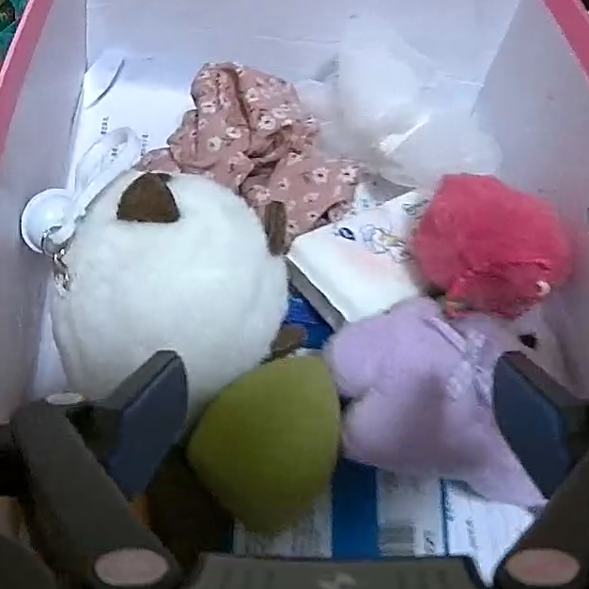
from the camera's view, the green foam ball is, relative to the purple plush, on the left.
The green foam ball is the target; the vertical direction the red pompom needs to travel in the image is down.
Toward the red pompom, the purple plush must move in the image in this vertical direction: up.
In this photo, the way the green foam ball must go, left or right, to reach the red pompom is right.
